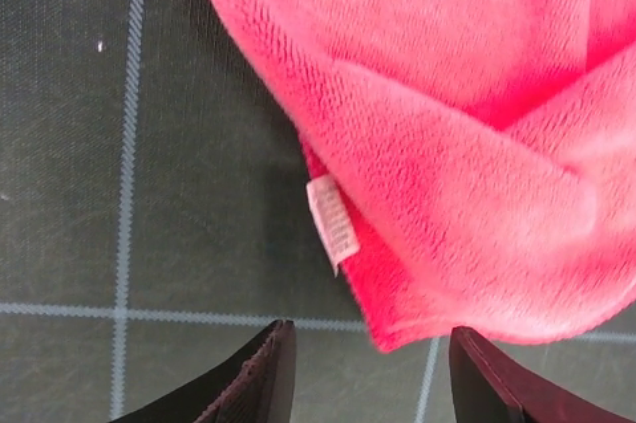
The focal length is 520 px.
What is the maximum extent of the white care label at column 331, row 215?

2.5 centimeters

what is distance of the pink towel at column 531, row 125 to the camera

16.0 centimeters

